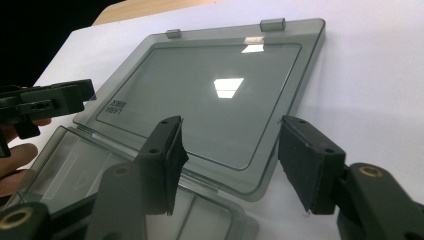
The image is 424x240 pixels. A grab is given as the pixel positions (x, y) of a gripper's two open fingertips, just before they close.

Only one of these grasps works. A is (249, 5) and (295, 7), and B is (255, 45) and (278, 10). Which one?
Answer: B

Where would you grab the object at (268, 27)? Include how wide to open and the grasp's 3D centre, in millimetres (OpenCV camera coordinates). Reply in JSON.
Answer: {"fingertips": [[267, 41], [278, 15]], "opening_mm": 29, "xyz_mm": [51, -76, 180]}

